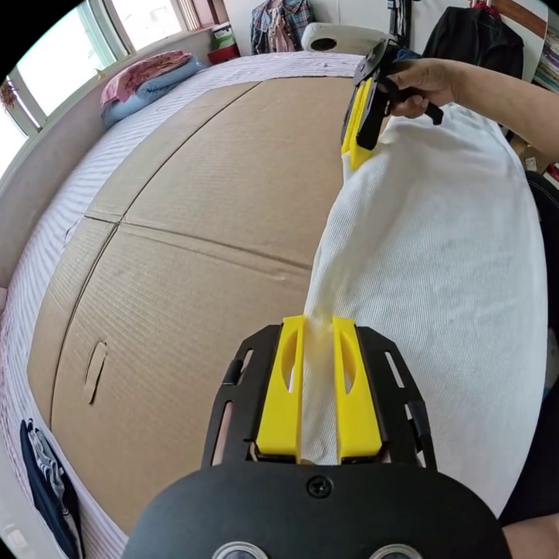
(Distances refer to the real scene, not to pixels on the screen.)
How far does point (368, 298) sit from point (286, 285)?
0.103m

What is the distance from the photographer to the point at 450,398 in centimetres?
16.5

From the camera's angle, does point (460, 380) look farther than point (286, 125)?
No

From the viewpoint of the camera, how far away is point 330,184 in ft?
1.096

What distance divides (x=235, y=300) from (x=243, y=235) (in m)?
0.102

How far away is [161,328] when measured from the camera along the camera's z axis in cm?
29.7

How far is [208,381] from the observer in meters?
0.246

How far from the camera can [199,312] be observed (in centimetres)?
29.0

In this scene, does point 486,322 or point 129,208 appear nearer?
point 486,322

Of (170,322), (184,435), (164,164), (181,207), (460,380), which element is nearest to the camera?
(460,380)

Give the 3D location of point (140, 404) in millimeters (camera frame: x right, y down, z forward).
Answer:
(-217, 171, 255)

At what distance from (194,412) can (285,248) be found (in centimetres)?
24.7

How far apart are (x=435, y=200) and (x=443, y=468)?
367mm

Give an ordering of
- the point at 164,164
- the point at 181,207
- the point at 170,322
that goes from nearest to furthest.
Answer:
the point at 170,322 < the point at 181,207 < the point at 164,164

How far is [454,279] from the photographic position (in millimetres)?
217

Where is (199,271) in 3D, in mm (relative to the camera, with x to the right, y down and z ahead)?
(-120, -15, 320)

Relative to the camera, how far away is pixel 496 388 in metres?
0.151

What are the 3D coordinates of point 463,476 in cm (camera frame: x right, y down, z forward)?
(20.8, 22.0, 11.7)

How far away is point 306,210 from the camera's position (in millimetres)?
321

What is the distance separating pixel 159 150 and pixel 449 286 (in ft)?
2.679

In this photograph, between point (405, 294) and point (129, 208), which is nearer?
point (405, 294)

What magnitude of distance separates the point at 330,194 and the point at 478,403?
1.157 feet

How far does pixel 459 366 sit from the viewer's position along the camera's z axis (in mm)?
175
